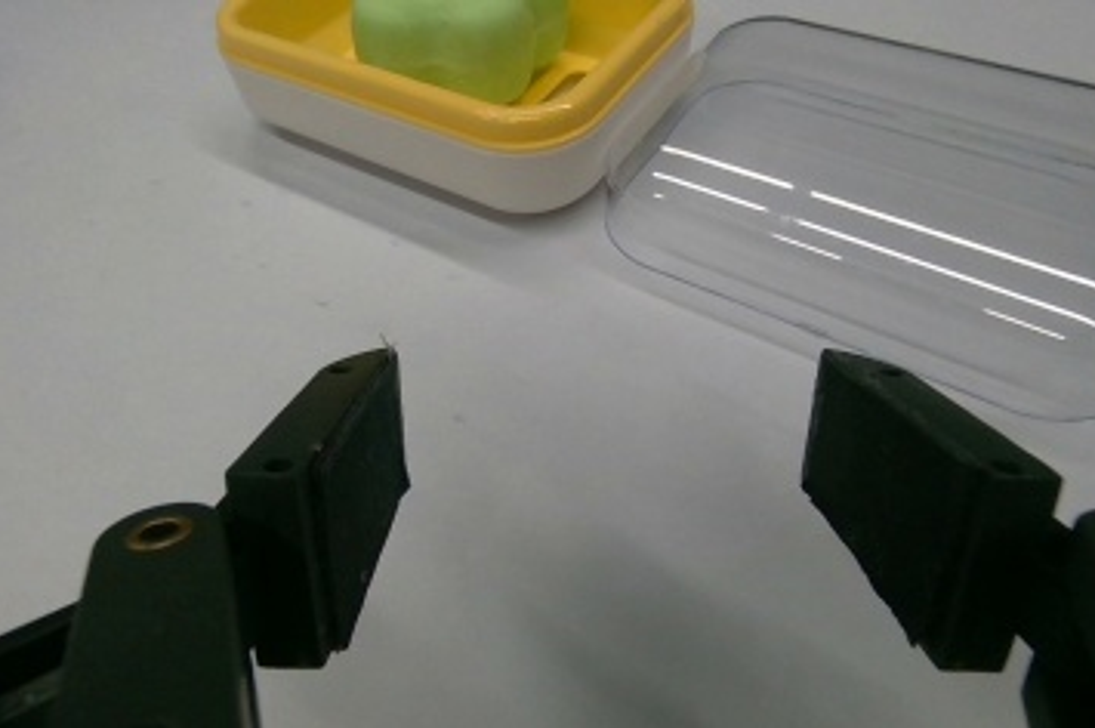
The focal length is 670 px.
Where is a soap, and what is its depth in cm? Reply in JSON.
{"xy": [458, 44], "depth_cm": 18.0}
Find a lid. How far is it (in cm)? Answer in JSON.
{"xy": [899, 217], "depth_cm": 18.1}
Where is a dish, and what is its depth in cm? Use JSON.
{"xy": [405, 131], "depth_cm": 17.6}
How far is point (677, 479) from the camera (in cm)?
14.1
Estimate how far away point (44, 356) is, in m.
0.17
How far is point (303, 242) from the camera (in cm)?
19.2
